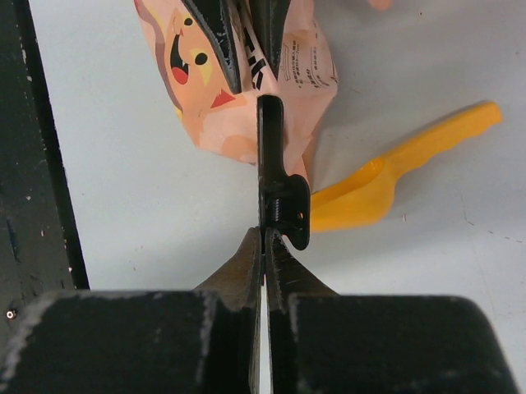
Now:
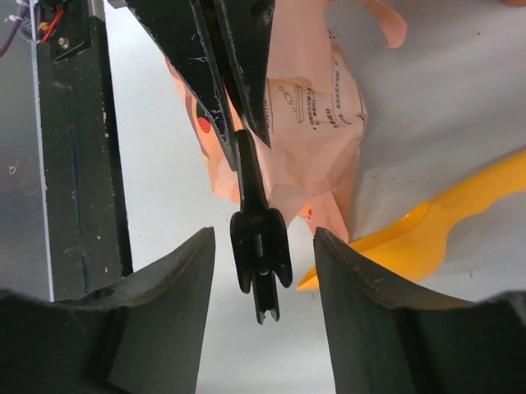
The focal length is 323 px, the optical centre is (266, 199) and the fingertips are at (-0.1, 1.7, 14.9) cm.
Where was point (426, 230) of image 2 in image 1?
[380, 181]
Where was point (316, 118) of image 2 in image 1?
[300, 77]
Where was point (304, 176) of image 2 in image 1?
[300, 132]
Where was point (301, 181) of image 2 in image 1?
[298, 137]
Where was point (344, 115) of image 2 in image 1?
[321, 76]
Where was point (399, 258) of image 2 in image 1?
[358, 206]
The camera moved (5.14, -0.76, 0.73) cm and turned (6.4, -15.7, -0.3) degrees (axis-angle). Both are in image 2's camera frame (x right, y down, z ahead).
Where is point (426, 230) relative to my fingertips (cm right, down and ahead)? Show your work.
Same point in image 1: (380, 181)
Lens distortion: small
Corrected for the turn = (380, 181) rotated by (-6.4, 15.7, 0.3) degrees = (493, 218)
Parallax in x = 493 - 426 = 67 px
Pixels from centre = 493 - 266 = 227 px
Depth = (focal length * move right - pixels from centre * move ahead) / parallax = (323 * 5.14 - 227 * 0.73) / 67 = (1660.22 - 165.71) / 67 = 1494.51 / 67 = 22.3 cm
Right of the camera = (x - centre x) * depth / focal length = (426 - 266) * 22.3 / 323 = 11.0 cm
Down from the camera = (y - centre y) * depth / focal length = (230 - 199) * 22.3 / 323 = 2.1 cm
Offset = (right, down, depth) - fingertips = (11.0, 2.1, 22.3) - (-0.1, 1.7, 14.9) = (11.1, 0.4, 7.4) cm
Between the fingers? no
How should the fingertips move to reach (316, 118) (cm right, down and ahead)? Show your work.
Same point in image 1: (300, 77)
Lens distortion: small
Corrected for the turn = (300, 77) rotated by (-6.4, 15.7, 0.3) degrees = (392, 110)
Parallax in x = 392 - 316 = 76 px
Pixels from centre = 392 - 266 = 126 px
Depth = (focal length * move right - pixels from centre * move ahead) / parallax = (323 * 5.14 - 126 * 0.73) / 76 = (1660.22 - 91.98) / 76 = 1568.24 / 76 = 20.6 cm
Right of the camera = (x - centre x) * depth / focal length = (316 - 266) * 20.6 / 323 = 3.2 cm
Down from the camera = (y - centre y) * depth / focal length = (118 - 199) * 20.6 / 323 = -5.2 cm
Offset = (right, down, depth) - fingertips = (3.2, -5.2, 20.6) - (-0.1, 1.7, 14.9) = (3.3, -6.9, 5.7) cm
Between the fingers? no
